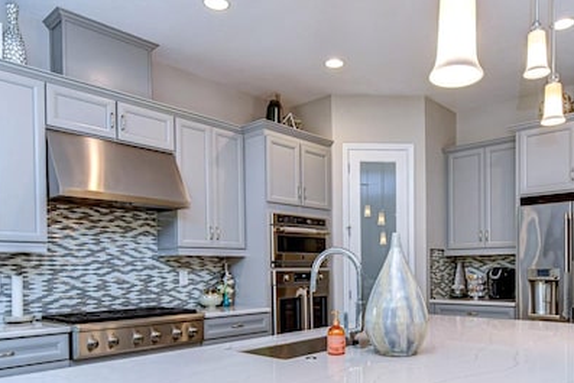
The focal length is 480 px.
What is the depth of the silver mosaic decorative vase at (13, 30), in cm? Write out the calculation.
Opposite edges: (14, 2), (14, 63)
Real size ≈ 35.5 cm
Apparent size = 63 − 2 = 61 px
Distance from the camera = focal length × real size ÷ apparent size = 480 × 35.5 ÷ 61 = 279.3 cm
